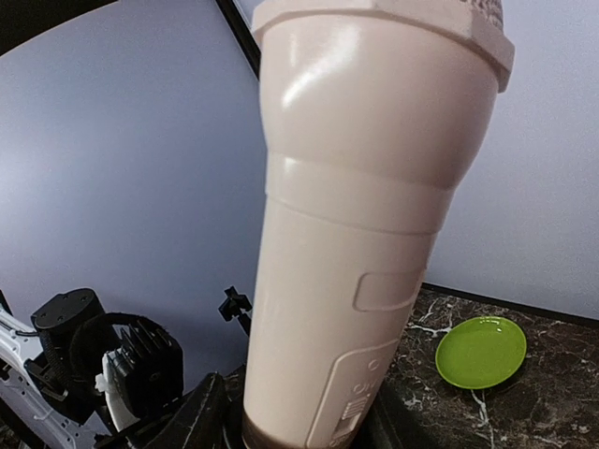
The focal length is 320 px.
Operator: How far away from the viewer does the spot at (301, 388) sit? In centimeters, please. Roughly is fine.
Robot: approximately 6 centimeters
Operator: Seen from the camera, which is farther off, the microphone at (365, 187) or the green plate at (481, 351)?
Robot: the green plate
Operator: Estimate how far the green plate at (481, 351) lies from the microphone at (365, 187) in the physical scene. In centimeters, please. Roughly is fine.
Robot: approximately 52 centimeters
Operator: Checking: how far is the spot at (239, 302) from the spot at (219, 38)? In centimeters, please. Roughly is fine.
Robot: approximately 63 centimeters
